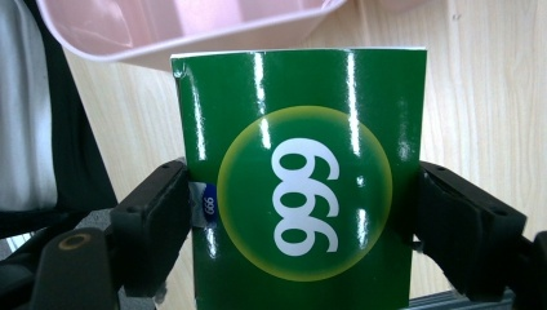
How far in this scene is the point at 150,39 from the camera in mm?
253

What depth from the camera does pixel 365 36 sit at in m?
0.262

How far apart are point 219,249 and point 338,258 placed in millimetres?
37

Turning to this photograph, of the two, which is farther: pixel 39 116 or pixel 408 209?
pixel 39 116

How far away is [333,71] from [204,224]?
0.195 ft

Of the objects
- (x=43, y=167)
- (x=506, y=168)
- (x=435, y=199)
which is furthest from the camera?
(x=43, y=167)

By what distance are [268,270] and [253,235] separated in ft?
0.042

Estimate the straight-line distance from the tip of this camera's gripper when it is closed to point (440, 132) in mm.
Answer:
239

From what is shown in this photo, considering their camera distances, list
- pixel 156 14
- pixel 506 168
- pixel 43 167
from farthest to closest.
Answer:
1. pixel 43 167
2. pixel 506 168
3. pixel 156 14

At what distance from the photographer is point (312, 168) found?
8.1cm

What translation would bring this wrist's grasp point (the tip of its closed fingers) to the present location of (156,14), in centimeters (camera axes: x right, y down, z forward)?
(-11.3, -13.1, 13.6)

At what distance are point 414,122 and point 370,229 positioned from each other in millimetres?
34

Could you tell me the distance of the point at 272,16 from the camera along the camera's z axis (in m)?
0.253

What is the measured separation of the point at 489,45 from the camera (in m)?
0.268

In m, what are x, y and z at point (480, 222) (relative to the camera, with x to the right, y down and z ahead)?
(0.048, 0.016, 0.064)

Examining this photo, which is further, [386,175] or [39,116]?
[39,116]

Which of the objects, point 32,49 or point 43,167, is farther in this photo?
point 43,167

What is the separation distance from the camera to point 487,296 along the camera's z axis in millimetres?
66

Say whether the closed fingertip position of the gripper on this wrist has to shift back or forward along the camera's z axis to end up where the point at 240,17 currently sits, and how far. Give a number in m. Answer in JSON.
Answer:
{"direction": "forward", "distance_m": 0.139}

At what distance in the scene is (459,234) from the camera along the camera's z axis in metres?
0.070

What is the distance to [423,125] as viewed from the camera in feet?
0.928

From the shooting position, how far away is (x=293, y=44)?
0.262 m

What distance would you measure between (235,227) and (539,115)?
1.155ft

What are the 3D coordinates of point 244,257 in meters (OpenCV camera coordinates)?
(-0.009, 0.032, 0.088)

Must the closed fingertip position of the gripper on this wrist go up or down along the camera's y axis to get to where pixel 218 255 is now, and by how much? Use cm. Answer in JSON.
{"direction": "down", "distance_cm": 2.5}

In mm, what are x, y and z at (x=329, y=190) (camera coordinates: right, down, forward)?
(17, 10, 82)

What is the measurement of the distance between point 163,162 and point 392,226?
0.243 metres
